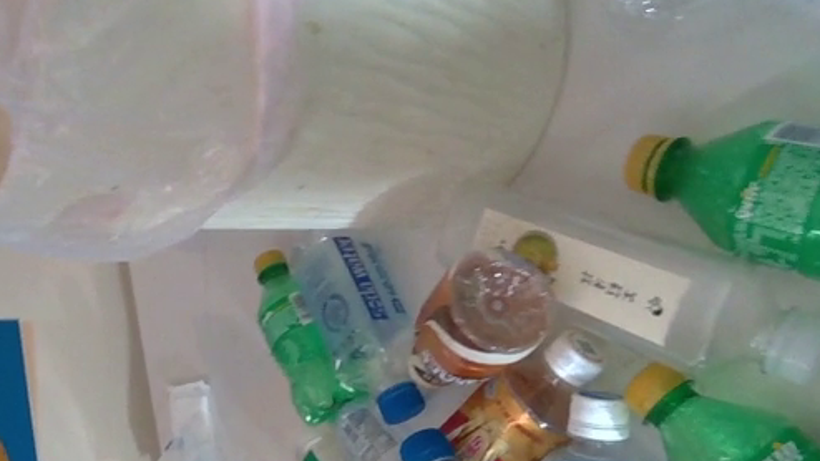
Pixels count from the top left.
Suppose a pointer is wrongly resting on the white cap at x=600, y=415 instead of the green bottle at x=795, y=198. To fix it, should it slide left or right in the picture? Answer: Right
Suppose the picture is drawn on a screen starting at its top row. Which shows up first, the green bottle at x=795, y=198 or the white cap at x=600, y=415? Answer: The green bottle
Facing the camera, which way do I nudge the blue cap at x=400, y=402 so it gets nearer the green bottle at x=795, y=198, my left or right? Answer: Left
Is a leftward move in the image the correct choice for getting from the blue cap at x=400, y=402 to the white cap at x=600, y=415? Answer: No
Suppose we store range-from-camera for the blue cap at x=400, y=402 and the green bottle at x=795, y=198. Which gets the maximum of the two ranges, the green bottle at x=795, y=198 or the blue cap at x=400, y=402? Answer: The blue cap
